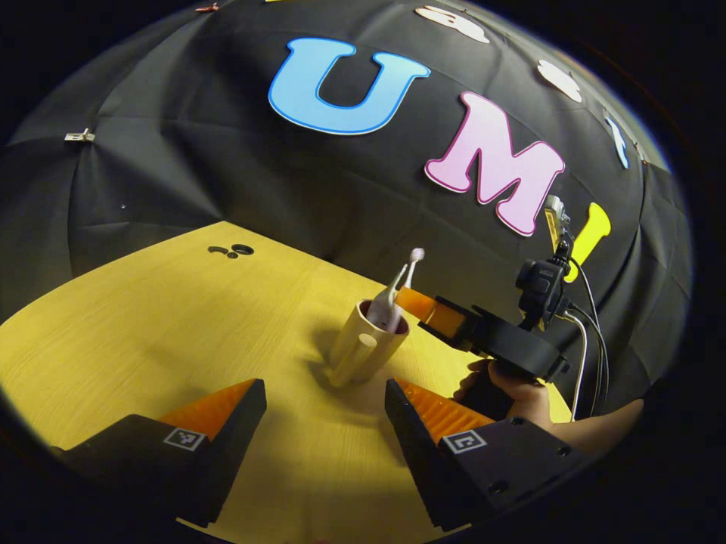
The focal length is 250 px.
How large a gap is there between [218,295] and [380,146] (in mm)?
448

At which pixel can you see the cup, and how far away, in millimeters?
(366, 344), 224 millimeters

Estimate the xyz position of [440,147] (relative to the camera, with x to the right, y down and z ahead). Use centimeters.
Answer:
(17.8, -30.3, 44.5)

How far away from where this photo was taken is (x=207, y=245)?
42.6 centimetres

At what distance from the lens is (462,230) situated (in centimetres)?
55.1

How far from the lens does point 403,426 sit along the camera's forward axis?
0.101 m

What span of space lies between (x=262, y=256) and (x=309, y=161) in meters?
0.262

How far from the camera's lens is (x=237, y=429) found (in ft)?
0.256

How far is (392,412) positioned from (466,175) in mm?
536

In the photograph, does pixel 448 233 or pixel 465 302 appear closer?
pixel 448 233

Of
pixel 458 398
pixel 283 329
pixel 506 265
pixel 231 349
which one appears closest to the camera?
pixel 458 398

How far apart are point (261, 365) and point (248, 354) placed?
0.022m

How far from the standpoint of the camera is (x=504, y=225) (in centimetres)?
53.7

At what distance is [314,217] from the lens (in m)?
0.560

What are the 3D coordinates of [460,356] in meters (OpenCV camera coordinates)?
(0.214, 0.199, 0.460)

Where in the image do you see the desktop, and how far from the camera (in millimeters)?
(164, 332), 201 millimeters

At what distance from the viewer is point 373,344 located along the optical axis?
0.226 m

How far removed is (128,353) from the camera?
14.7 centimetres

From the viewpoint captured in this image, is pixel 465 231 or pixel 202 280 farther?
pixel 465 231
